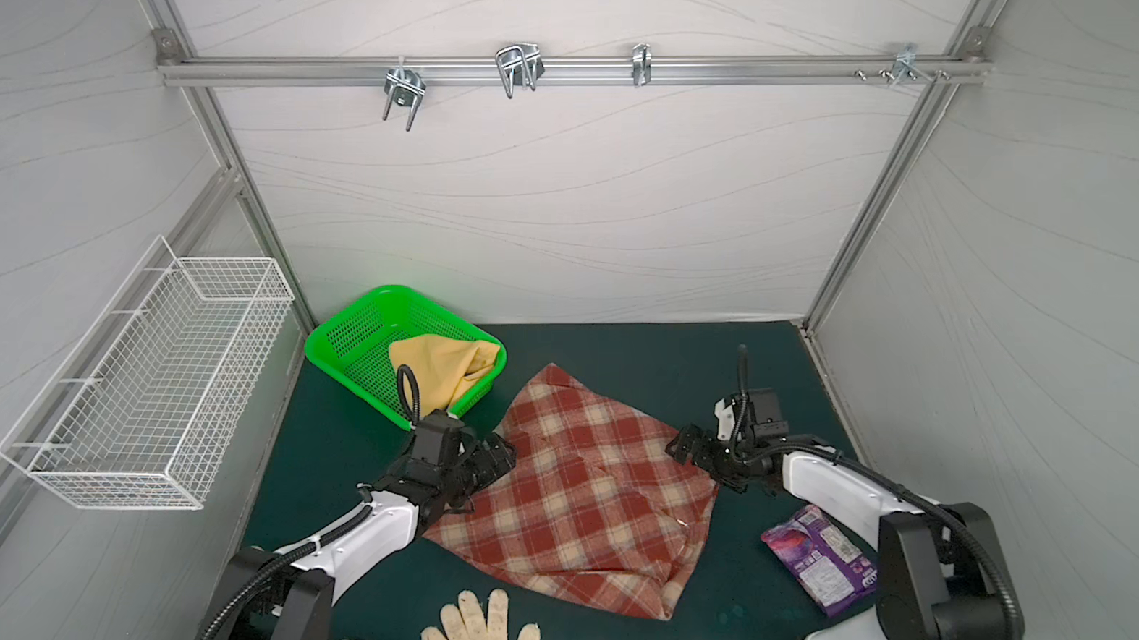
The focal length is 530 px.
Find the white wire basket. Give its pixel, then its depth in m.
(142, 409), 0.696 m
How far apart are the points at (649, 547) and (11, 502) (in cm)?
80.9
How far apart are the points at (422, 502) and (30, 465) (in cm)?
40.0
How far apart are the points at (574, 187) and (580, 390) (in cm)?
39.9
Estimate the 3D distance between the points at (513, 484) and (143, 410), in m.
0.567
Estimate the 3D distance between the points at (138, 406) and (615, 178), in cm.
83.8
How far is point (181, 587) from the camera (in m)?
0.815
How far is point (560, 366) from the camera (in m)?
1.136
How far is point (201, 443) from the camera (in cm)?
60.8
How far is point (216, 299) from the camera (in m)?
0.827
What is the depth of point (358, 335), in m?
1.176
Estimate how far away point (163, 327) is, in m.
0.746
